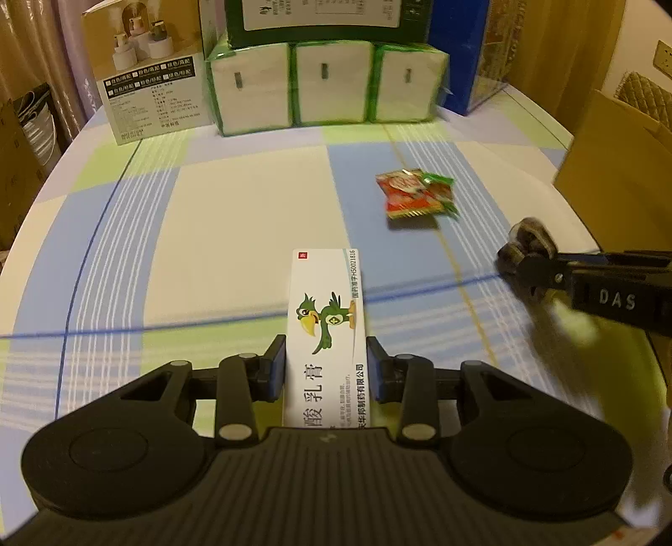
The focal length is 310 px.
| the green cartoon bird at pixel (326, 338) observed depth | 14 cm |
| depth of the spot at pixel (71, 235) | 22 cm |
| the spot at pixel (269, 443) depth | 6 cm |
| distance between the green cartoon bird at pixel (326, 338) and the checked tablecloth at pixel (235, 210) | 14 cm |
